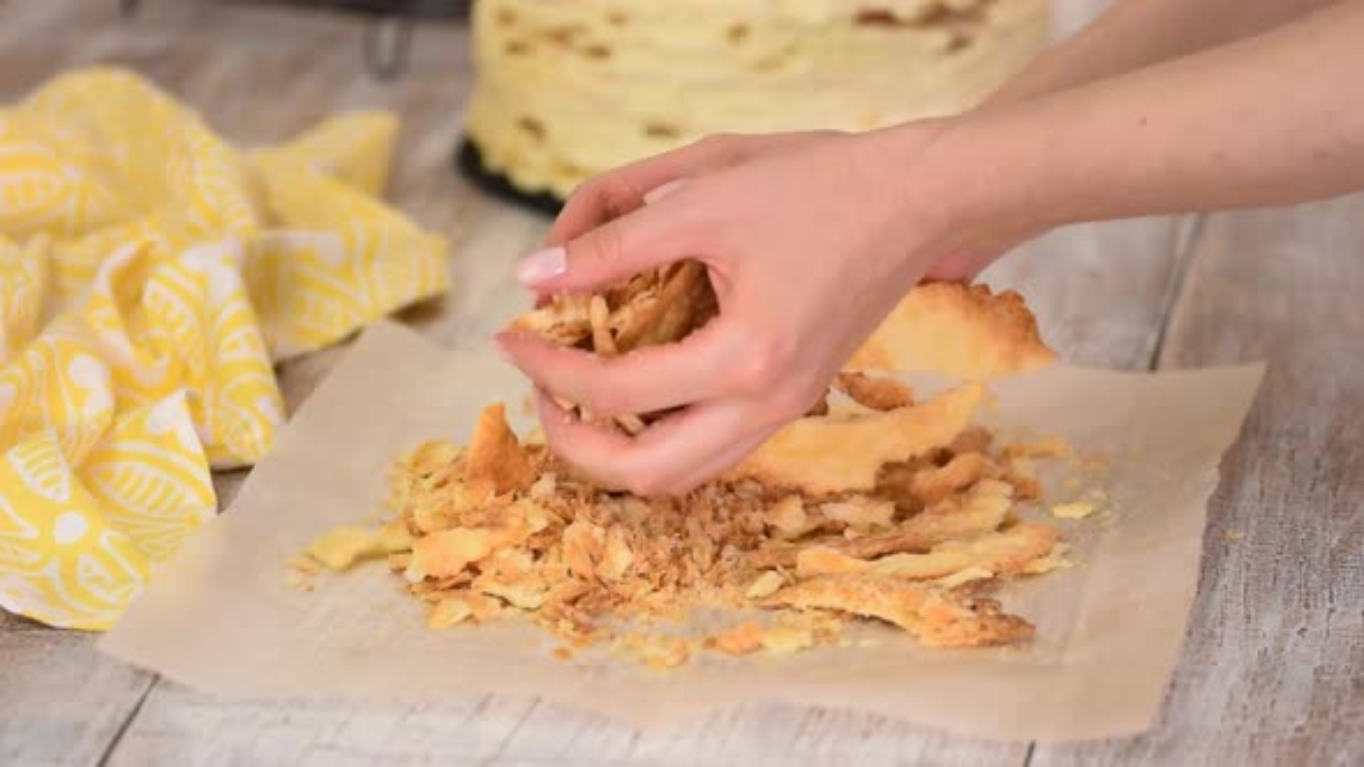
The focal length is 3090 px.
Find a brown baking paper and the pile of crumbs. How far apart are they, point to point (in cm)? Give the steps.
Brown baking paper: at (879, 675), depth ~ 96.7 cm
Pile of crumbs: at (729, 534), depth ~ 104.9 cm
Gap across the image ~ 6.1 cm
Depth gap = 104.9 - 96.7 = 8.2 cm
Total distance = sqrt(gap across the image**2 + depth gap**2) = sqrt(6.1**2 + 8.2**2) = 10.2 cm
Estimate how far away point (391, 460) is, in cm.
113.2
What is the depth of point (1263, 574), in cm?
105.4
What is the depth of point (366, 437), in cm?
114.6
